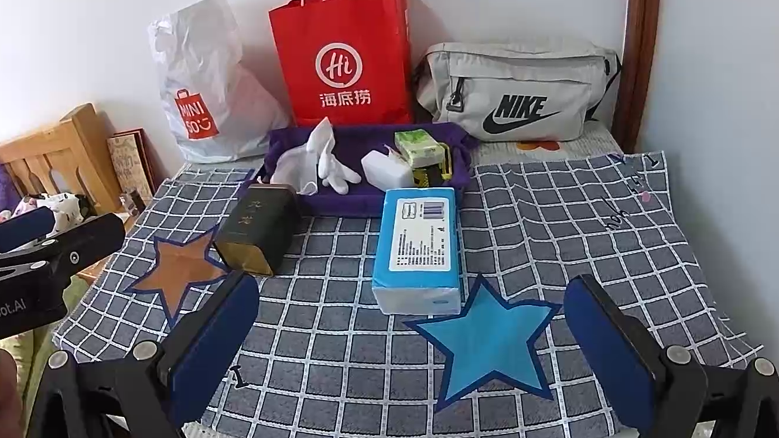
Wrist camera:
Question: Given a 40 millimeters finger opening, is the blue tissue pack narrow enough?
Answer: No

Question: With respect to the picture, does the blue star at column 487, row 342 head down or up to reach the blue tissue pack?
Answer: Up

